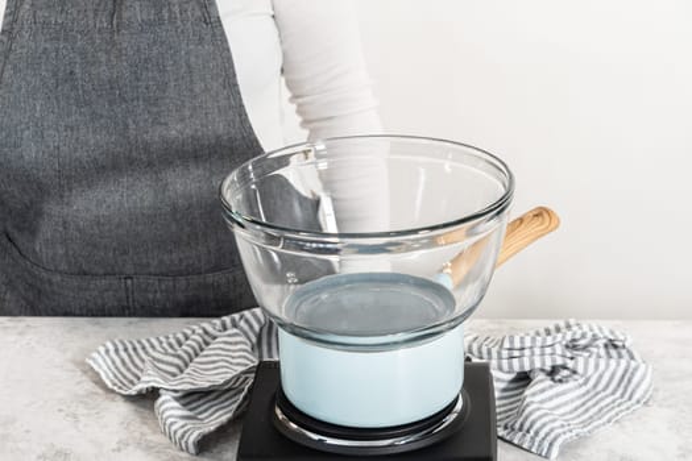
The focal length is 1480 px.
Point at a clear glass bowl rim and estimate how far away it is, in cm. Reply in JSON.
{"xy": [372, 235], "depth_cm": 120.6}
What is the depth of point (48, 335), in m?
1.597
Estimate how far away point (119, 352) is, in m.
1.528
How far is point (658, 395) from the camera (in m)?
1.435
